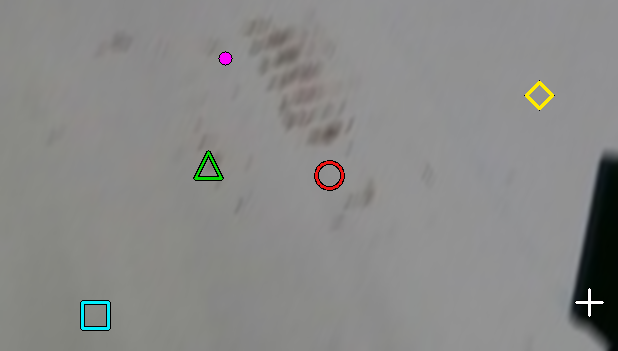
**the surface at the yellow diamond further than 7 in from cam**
Yes.

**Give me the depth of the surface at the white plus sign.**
4.1 in.

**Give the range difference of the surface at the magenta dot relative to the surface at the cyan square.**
3.0 in.

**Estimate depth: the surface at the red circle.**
12.7 in.

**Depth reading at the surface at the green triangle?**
12.1 in.

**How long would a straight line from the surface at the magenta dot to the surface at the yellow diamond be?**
6.1 in.

